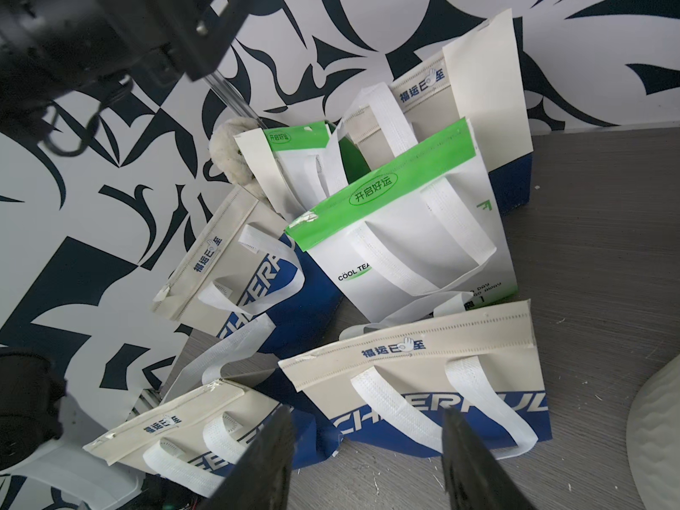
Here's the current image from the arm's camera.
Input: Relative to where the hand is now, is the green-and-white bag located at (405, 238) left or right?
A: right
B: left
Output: A
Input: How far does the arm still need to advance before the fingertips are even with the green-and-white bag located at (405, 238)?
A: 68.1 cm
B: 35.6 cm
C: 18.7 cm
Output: C
